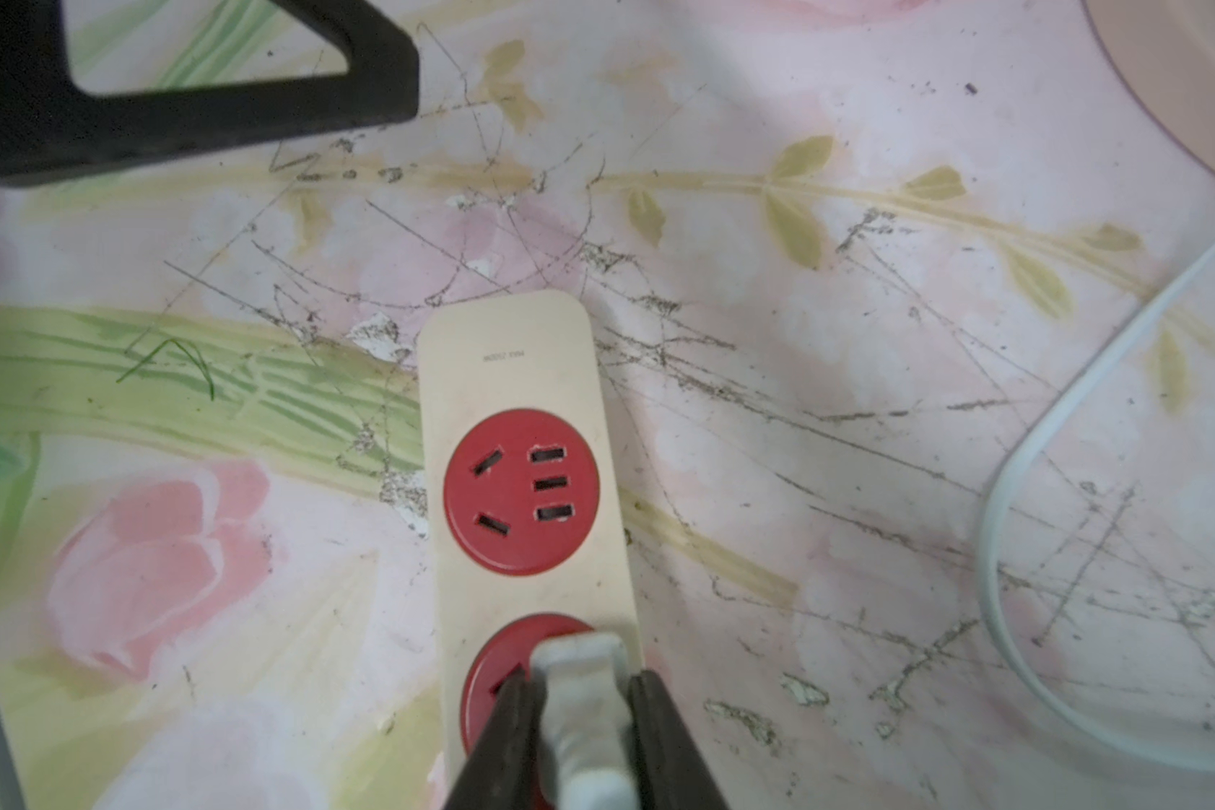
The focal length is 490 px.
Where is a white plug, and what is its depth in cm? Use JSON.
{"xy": [585, 757], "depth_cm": 7.0}
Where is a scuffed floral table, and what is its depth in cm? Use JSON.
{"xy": [863, 450], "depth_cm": 14.5}
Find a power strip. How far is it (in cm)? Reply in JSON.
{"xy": [511, 362], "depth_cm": 12.3}
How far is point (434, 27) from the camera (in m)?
0.186
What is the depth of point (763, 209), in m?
0.165
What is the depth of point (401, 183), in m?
0.170
